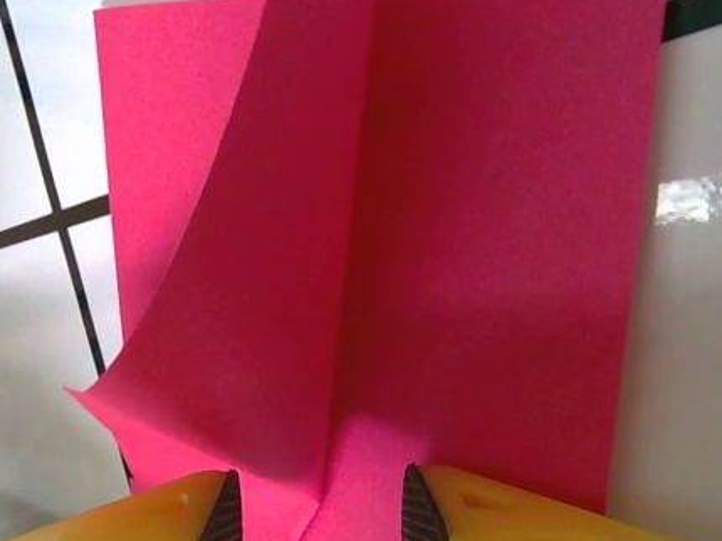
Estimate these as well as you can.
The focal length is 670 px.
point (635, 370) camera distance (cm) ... 8.0
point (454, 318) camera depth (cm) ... 8.8
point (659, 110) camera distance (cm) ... 7.2
